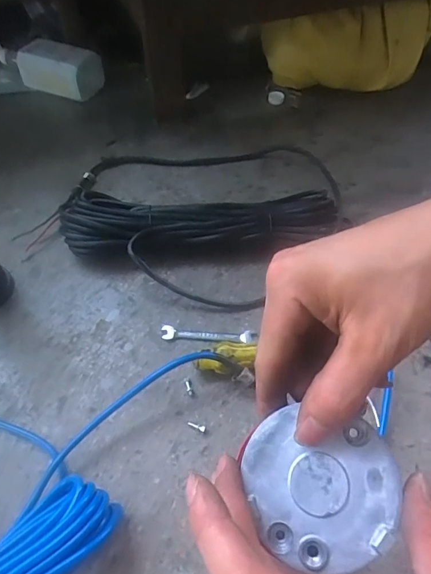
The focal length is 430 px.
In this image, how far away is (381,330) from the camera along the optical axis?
0.619 ft

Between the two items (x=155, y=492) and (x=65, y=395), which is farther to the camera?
(x=65, y=395)

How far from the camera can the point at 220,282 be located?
57.1cm

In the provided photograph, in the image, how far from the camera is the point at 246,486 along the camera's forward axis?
0.212 m

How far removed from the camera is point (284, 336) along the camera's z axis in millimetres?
209

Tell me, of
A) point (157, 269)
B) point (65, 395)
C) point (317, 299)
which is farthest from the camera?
point (157, 269)

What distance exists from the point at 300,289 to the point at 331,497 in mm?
99

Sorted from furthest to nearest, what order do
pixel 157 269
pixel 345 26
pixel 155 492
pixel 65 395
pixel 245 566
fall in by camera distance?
pixel 345 26 → pixel 157 269 → pixel 65 395 → pixel 155 492 → pixel 245 566

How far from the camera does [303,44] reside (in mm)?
784

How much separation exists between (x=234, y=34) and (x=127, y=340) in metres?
0.621

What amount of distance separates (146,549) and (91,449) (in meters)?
0.107

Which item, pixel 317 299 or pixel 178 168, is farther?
pixel 178 168

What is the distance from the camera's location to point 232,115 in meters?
0.815

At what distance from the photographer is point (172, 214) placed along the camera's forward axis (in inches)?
22.37

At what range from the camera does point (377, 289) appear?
0.623 ft

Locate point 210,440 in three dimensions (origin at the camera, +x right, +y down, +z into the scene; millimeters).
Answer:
(-5, 158, 446)

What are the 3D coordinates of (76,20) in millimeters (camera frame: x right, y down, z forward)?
(-293, -559, 882)

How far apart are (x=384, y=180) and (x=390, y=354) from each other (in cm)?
58.6

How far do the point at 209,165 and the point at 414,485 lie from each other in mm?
607

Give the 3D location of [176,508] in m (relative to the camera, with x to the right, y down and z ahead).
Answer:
(-0.037, 0.209, 0.408)

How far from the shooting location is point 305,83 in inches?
33.51

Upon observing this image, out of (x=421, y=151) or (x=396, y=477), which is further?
(x=421, y=151)
